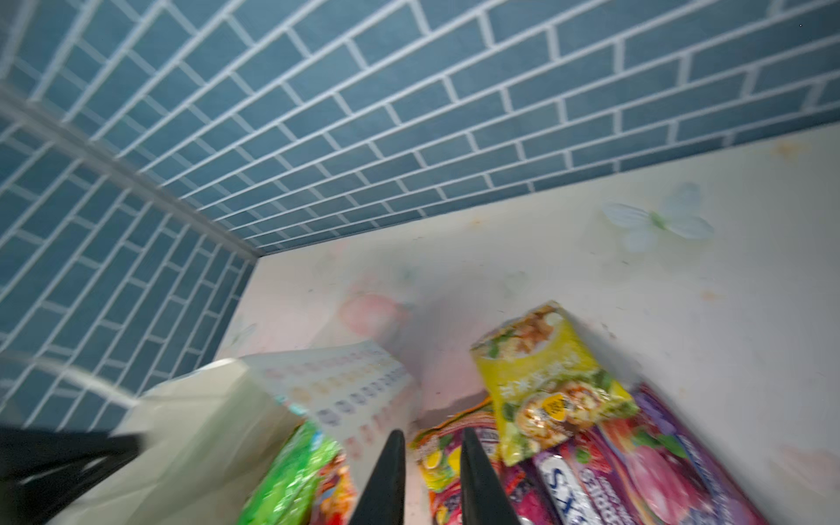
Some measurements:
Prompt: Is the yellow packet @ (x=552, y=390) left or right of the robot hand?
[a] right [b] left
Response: [a] right

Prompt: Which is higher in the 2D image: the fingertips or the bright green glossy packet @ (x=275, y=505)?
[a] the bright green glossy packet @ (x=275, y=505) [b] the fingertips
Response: [b] the fingertips

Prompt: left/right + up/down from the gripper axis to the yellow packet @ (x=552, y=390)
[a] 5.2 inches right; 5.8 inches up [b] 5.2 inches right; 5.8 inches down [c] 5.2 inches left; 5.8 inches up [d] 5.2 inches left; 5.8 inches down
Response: [b] 5.2 inches right; 5.8 inches down

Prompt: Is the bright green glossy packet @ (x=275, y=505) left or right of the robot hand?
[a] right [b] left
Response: [b] left

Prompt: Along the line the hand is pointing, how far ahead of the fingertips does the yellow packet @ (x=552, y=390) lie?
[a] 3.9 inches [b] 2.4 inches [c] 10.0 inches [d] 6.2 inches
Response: [d] 6.2 inches

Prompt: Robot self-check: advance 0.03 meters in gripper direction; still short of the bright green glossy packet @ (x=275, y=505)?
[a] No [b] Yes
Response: [b] Yes

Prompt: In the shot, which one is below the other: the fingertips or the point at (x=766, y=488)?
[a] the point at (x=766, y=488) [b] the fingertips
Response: [a] the point at (x=766, y=488)

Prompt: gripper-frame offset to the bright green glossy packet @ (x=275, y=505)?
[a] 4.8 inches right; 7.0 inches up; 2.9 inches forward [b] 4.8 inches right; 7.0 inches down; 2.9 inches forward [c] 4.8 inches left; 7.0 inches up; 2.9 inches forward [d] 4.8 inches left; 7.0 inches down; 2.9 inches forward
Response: [d] 4.8 inches left; 7.0 inches down; 2.9 inches forward

